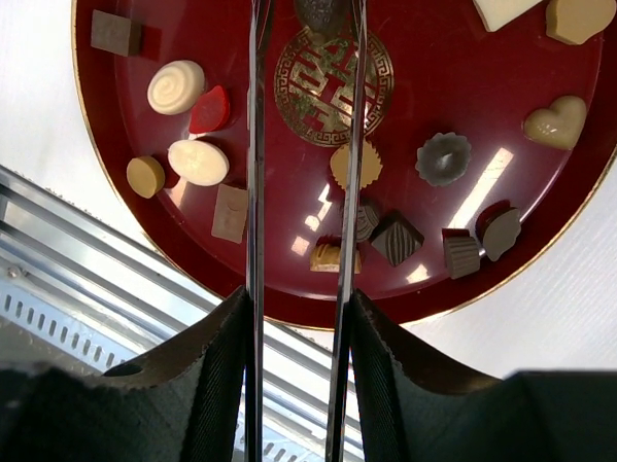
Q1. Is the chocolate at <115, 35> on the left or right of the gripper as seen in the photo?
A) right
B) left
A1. B

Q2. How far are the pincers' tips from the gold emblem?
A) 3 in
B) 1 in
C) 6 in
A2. C

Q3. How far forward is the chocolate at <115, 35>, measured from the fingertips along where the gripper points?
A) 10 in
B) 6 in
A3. B

